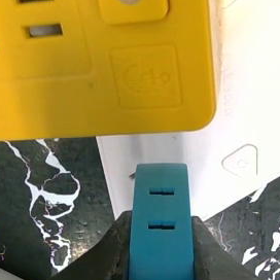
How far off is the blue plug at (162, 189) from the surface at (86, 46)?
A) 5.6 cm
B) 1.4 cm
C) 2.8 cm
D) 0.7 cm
A) 5.6 cm
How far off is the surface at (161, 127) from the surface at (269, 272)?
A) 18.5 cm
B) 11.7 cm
A) 18.5 cm
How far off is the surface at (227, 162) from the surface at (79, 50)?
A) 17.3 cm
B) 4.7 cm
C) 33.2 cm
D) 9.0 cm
D) 9.0 cm
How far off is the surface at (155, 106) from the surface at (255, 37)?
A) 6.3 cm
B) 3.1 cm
A) 6.3 cm
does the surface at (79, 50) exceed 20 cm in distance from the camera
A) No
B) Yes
A) No
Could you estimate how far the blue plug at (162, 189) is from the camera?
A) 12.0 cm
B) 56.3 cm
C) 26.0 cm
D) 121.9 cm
A) 12.0 cm
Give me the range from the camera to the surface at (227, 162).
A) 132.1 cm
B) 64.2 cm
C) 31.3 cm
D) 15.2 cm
D) 15.2 cm
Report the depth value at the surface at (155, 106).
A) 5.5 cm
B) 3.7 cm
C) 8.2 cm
C) 8.2 cm
